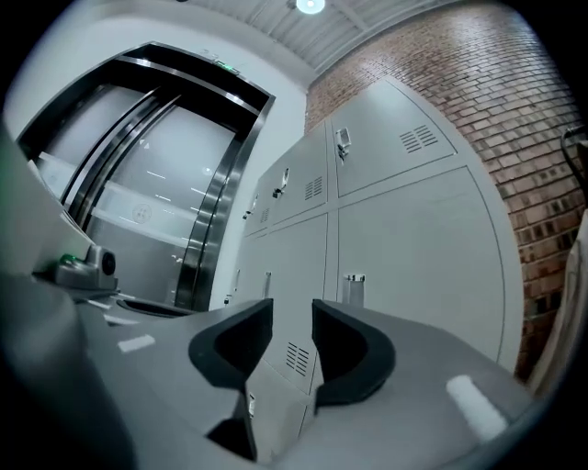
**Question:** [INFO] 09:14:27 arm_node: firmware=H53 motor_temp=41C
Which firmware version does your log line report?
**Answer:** H53

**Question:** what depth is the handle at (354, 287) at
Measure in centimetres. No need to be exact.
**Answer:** 22 cm

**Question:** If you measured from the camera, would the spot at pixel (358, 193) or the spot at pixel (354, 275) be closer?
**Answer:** The spot at pixel (354, 275)

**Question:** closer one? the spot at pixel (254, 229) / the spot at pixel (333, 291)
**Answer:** The spot at pixel (333, 291)

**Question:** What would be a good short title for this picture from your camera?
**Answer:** Grey lockers beside a brick wall

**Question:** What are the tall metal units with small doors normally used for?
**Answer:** They are normally used for storing belongings or supplies behind closed doors.

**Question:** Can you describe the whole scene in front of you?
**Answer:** My grey gripper with two dark fingertips is in front of a row of light grey metal cabinets with vents and handles. A brick wall rises on the right, and frosted glass doors in a dark metal frame stand on the left. A round light shines from the white ceiling above.

